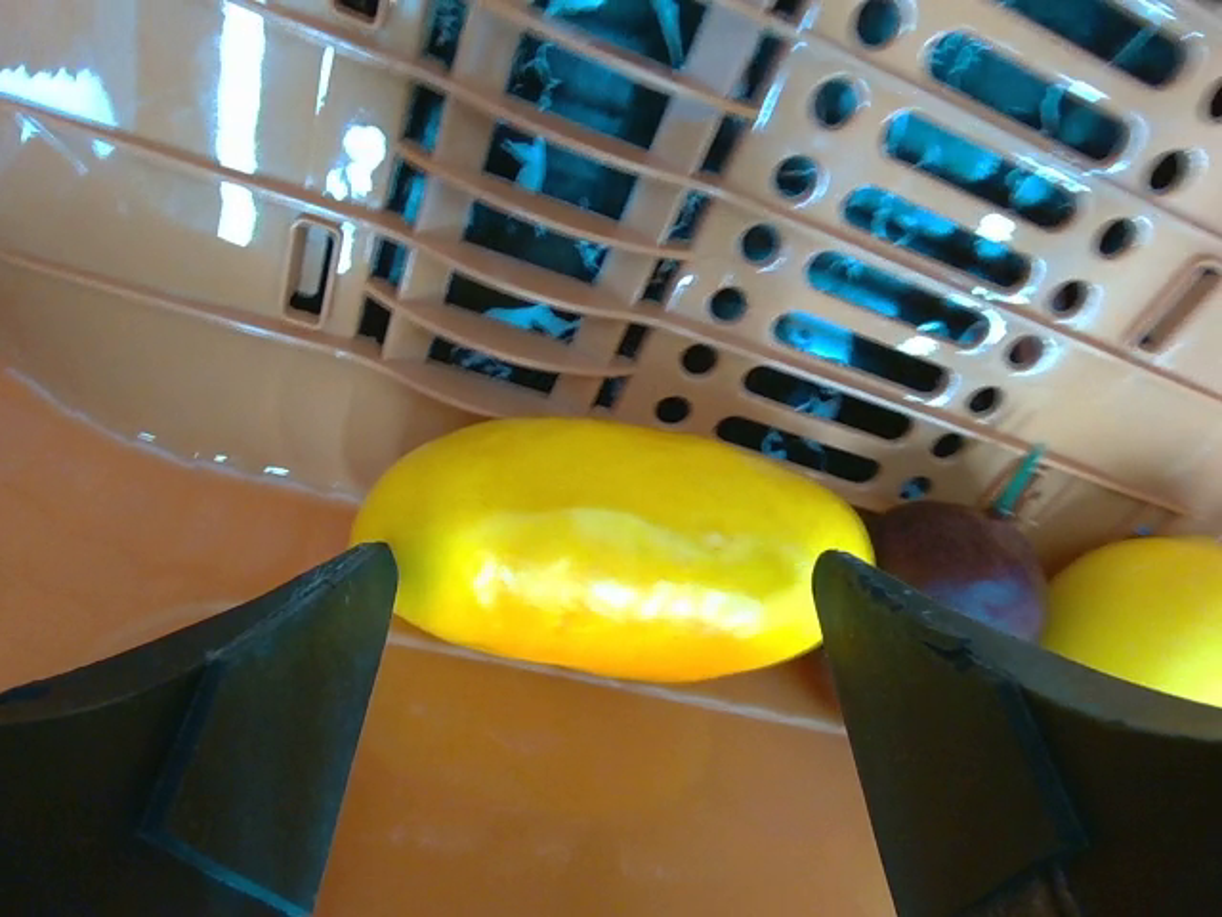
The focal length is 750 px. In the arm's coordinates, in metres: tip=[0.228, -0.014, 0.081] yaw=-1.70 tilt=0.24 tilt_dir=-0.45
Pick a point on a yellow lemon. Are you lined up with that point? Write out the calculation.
Yellow lemon: pixel (592, 545)
Spot straight below the gripper: (604, 562)
Gap right in the picture ≈ -0.002 m
Gap up in the picture ≈ 0.004 m
Picture right, in the arm's axes = (cos(yaw), sin(yaw)) = (cos(-1.70), sin(-1.70)) = (-0.129, -0.992)
Picture up, in the arm's axes = (-sin(yaw), cos(yaw)) = (0.992, -0.129)
Move = gap right × picture right + gap up × picture up = -0.002 × (-0.129, -0.992) + 0.004 × (0.992, -0.129) = (0.004, 0.001) m
Target = tip + move = (0.228, -0.014) + (0.004, 0.001) = (0.232, -0.013) m
Length of the move = √(0.004² + 0.001²) = 0.004 m
Lined up (within 0.02 m)? 0.004 < 0.02, so yes
